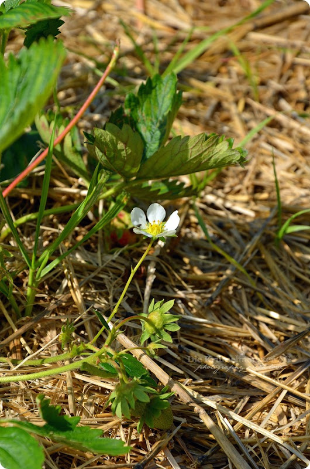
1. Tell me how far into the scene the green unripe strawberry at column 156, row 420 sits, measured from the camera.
About 40.5 centimetres
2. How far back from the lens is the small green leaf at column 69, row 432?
About 36.2 centimetres
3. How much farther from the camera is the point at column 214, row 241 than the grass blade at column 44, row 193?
About 13.2 centimetres
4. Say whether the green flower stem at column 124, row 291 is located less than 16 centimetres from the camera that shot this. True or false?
False
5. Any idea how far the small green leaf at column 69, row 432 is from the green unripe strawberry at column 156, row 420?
About 6.0 centimetres
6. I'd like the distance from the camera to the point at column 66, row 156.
About 48.4 centimetres
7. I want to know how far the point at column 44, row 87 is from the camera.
About 32.0 centimetres
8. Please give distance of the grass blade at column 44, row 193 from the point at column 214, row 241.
About 17.0 centimetres
